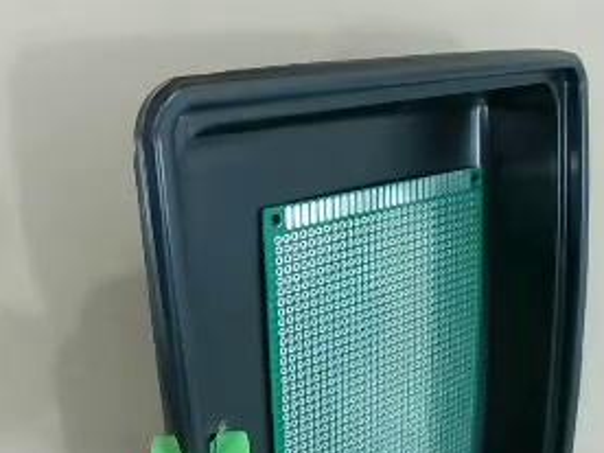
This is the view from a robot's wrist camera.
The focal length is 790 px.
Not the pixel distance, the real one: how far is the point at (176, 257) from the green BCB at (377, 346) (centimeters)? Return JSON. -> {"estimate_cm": 7.8}
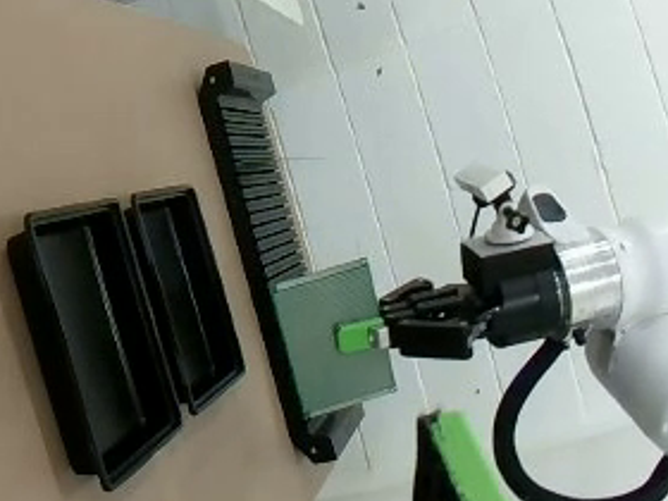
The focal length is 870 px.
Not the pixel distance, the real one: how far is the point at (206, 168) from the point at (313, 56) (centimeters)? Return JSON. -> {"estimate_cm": 124.7}
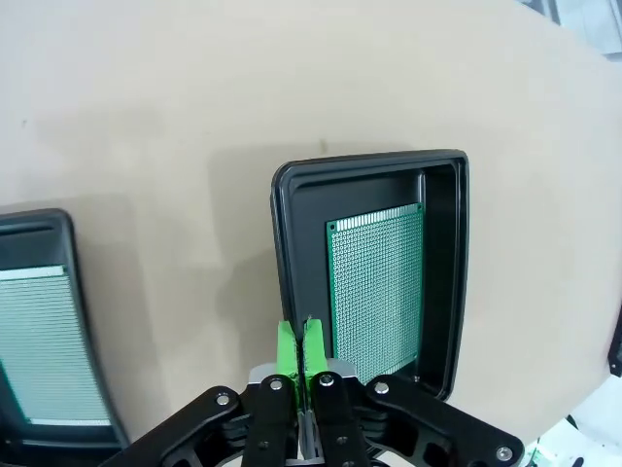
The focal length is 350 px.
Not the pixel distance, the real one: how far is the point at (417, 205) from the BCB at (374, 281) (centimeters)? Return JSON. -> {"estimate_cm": 5.1}
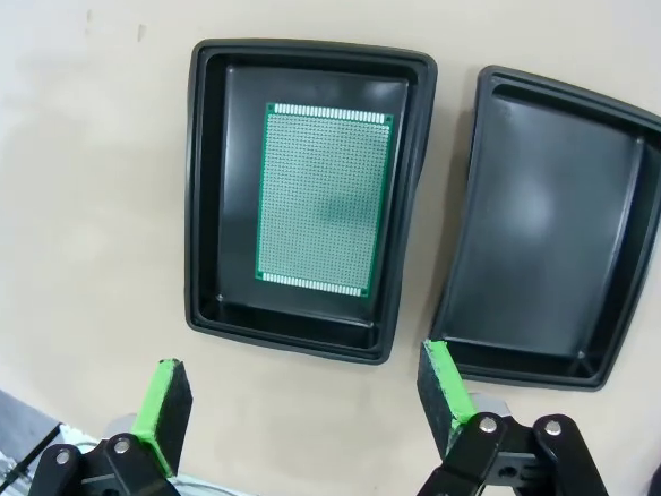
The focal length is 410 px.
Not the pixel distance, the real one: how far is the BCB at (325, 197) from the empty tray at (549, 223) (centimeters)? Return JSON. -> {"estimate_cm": 14.6}
